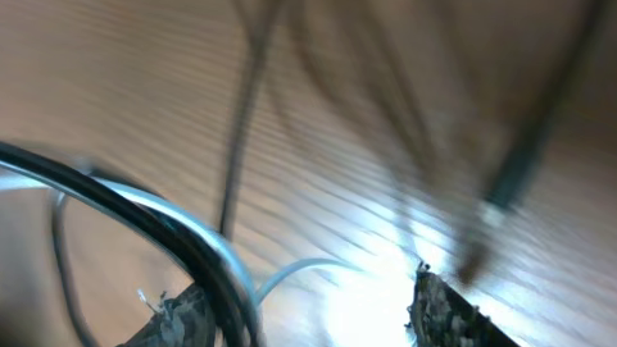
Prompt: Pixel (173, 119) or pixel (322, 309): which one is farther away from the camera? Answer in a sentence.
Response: Measured from the camera, the farther of pixel (173, 119) and pixel (322, 309) is pixel (173, 119).

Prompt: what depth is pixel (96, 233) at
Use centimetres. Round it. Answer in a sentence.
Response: The depth of pixel (96, 233) is 26 cm.

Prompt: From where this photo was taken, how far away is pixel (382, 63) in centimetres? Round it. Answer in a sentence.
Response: Relative to the camera, pixel (382, 63) sits at a depth of 15 cm.

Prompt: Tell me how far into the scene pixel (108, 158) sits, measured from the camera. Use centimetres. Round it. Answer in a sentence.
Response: The estimated depth of pixel (108, 158) from the camera is 24 cm.

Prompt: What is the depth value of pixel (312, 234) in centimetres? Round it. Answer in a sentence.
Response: Pixel (312, 234) sits 18 cm from the camera.

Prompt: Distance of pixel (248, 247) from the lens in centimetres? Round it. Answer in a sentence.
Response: The range from the camera to pixel (248, 247) is 20 cm.

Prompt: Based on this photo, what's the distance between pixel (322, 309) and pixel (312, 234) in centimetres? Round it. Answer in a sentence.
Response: The distance of pixel (322, 309) from pixel (312, 234) is about 3 cm.

